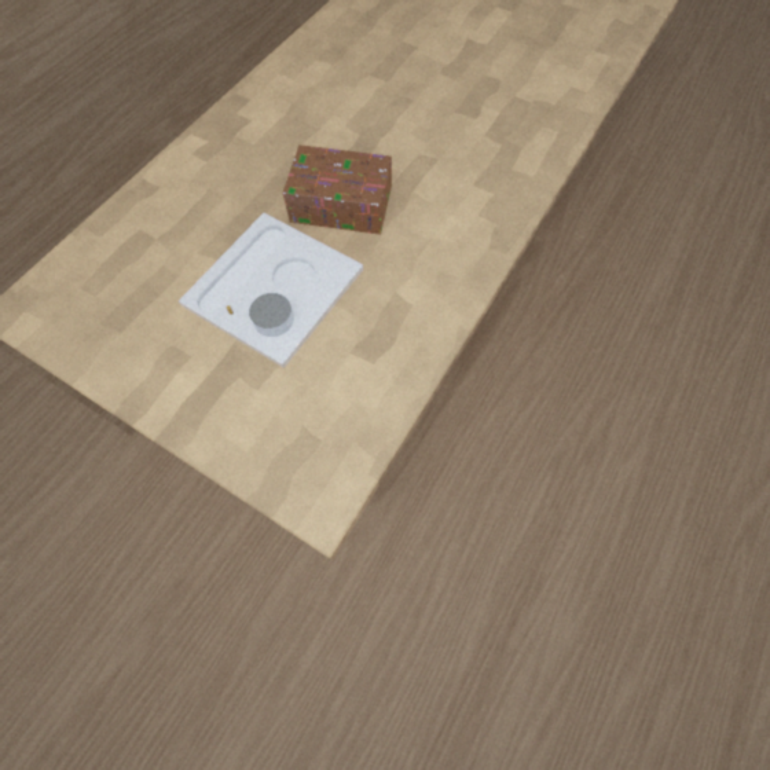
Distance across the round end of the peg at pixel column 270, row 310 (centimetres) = 4.9
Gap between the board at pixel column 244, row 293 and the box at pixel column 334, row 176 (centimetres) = 1.2
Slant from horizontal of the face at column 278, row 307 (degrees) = 0
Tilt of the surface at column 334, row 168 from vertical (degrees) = 90
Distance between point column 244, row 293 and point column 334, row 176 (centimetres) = 18.8
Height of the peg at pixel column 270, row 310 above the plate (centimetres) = 1.9
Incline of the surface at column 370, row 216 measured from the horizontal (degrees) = 90
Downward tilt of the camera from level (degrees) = 66
